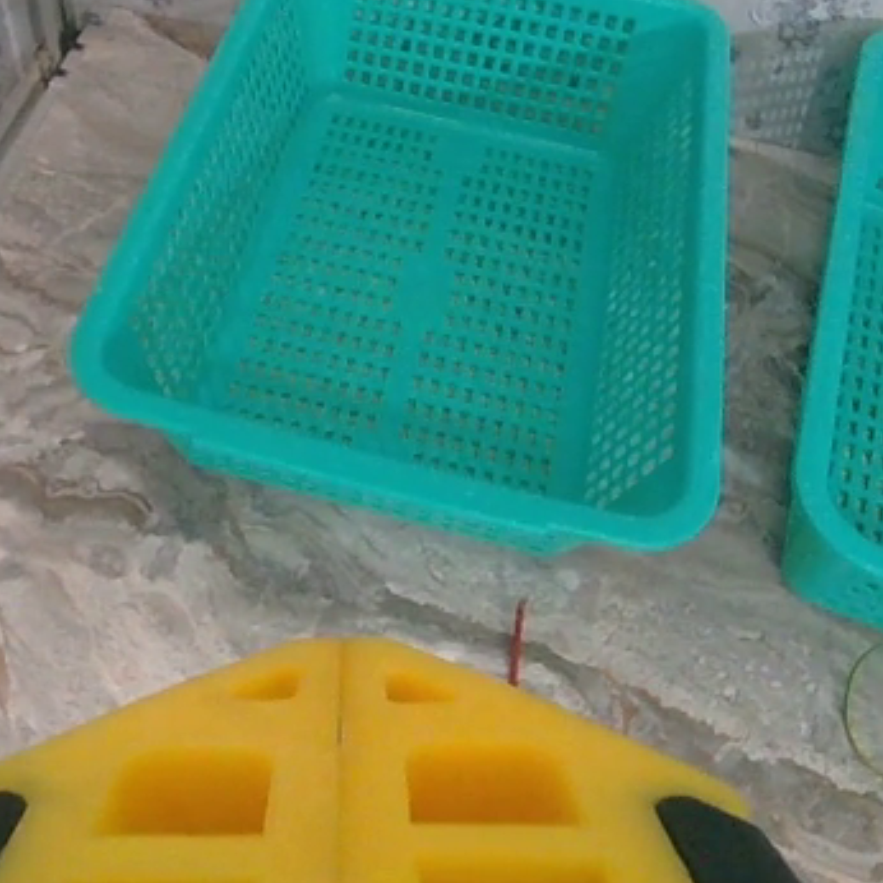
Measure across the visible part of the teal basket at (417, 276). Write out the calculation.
True span ≈ 26.0 cm
Edges: (164, 160), (723, 303)
Span in the image = √((723 − 164)² + (303 − 160)²) = 577 px
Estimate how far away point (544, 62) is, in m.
0.608
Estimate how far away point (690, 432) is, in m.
0.398
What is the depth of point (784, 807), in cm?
41.4
